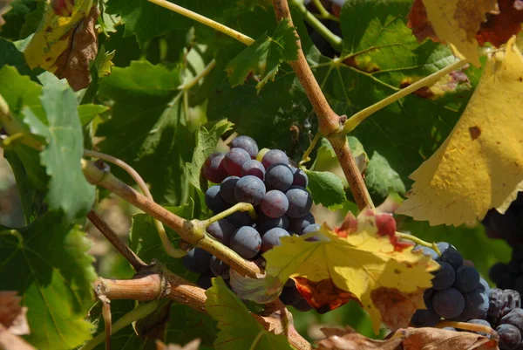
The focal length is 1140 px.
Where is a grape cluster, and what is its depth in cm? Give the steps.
Position in the image: (267, 201)
Edge pixels: (227, 279), (254, 141)
Apparent size = √((254 - 227)² + (279 - 141)²) = 141 px
Real size ≈ 6.6 cm
Depth = focal length · real size / apparent size = 1140 · 6.6 / 141 = 53.4 cm
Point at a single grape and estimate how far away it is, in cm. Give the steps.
Position in the image: (448, 303)
Edge pixels: (432, 300), (464, 305)
Apparent size = √((464 - 432)² + (305 - 300)²) = 32 px
Real size ≈ 1.5 cm
Depth = focal length · real size / apparent size = 1140 · 1.5 / 32 = 53.4 cm
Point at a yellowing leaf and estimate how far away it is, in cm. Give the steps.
Position in the image: (351, 264)
Edge pixels: (264, 257), (437, 267)
Apparent size = √((437 - 264)² + (267 - 257)²) = 173 px
Real size ≈ 7.5 cm
Depth = focal length · real size / apparent size = 1140 · 7.5 / 173 = 49.4 cm
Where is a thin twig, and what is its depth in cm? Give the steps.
Position in the image: (146, 193)
Edge pixels: (88, 149), (182, 256)
Apparent size = √((182 - 88)² + (256 - 149)²) = 142 px
Real size ≈ 6.3 cm
Depth = focal length · real size / apparent size = 1140 · 6.3 / 142 = 50.6 cm
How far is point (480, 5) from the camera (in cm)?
49.4
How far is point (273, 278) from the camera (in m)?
0.49
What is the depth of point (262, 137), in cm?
62.1
